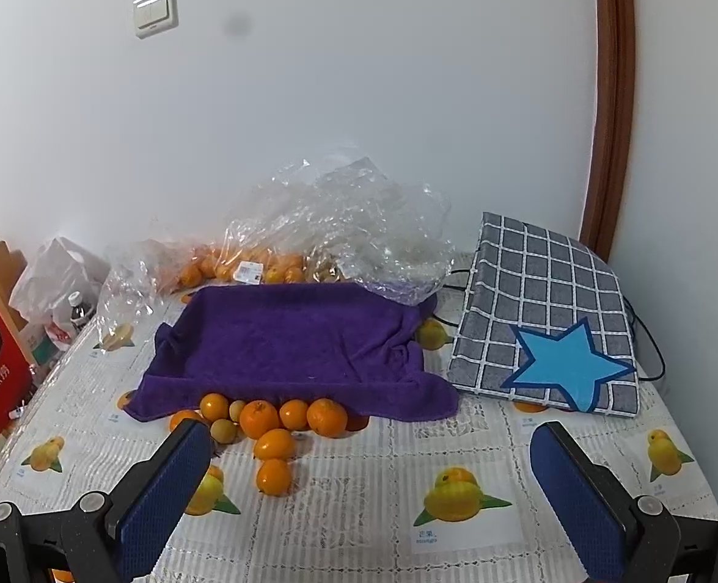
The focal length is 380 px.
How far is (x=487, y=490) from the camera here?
0.983 ft

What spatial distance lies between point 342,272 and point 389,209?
0.427 feet

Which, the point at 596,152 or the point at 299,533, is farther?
the point at 596,152

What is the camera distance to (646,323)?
1.674 feet

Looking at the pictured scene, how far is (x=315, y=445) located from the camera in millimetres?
363

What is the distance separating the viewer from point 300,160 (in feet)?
2.104

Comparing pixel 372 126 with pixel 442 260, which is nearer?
pixel 442 260

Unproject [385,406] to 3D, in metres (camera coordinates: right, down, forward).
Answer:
(0.028, 0.120, 0.380)

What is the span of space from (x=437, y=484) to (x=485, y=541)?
0.243 ft

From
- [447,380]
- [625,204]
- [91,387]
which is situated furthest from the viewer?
[625,204]

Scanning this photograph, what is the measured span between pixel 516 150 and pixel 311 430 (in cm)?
57.6

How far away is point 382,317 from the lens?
0.523m

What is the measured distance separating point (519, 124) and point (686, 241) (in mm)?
350

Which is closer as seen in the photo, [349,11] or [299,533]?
[299,533]

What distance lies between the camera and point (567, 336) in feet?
1.413

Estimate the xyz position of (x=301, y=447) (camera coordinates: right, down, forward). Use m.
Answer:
(-0.060, 0.160, 0.361)

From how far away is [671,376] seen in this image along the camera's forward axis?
0.430m

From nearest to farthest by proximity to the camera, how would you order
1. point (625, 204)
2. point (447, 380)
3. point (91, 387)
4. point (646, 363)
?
point (447, 380), point (91, 387), point (646, 363), point (625, 204)

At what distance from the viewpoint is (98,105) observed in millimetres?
565

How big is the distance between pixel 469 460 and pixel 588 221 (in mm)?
556

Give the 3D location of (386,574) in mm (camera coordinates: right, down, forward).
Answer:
(21, 227, 240)

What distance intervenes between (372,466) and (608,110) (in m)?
0.682

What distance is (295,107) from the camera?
0.592m
